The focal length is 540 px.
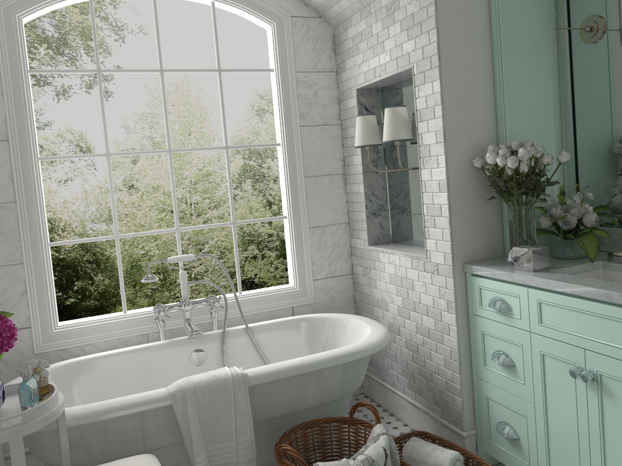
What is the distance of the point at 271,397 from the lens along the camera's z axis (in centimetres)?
271

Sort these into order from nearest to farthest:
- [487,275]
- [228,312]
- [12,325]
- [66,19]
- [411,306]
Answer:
1. [12,325]
2. [487,275]
3. [411,306]
4. [228,312]
5. [66,19]

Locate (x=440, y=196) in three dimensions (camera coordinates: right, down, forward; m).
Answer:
(0.71, -0.08, 2.94)

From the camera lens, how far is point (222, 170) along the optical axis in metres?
8.80

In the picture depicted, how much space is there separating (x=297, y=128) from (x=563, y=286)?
2.12 meters

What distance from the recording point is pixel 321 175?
391 cm

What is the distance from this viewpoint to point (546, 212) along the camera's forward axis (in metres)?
2.85

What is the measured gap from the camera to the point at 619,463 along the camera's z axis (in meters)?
2.16

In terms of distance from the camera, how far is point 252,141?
898 cm

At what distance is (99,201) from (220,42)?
10.3 ft

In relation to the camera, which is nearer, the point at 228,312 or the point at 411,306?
the point at 411,306

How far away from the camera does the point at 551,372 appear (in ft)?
8.03

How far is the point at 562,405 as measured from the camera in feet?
7.90

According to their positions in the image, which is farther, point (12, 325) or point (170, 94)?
point (170, 94)

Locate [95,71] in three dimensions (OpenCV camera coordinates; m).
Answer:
(-1.34, -0.86, 3.33)

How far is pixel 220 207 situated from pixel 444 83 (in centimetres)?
637

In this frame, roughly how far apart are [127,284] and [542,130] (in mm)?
6845

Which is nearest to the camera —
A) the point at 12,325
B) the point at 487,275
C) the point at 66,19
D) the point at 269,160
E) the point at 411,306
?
the point at 12,325

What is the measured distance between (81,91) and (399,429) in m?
6.75

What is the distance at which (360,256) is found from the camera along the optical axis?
390 centimetres

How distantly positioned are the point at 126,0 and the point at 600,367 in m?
8.12

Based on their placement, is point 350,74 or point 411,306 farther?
point 350,74

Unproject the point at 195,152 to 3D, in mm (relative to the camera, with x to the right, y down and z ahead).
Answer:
(-1852, -926, 8614)
